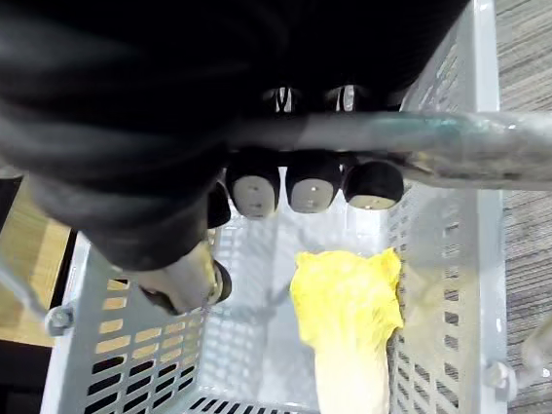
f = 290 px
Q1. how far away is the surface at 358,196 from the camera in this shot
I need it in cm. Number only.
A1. 9.3

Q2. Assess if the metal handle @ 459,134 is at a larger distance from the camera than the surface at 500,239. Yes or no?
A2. no

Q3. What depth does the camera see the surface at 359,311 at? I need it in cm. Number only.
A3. 24.9

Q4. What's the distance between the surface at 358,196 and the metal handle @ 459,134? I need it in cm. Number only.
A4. 2.9

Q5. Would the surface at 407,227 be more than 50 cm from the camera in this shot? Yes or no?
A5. no

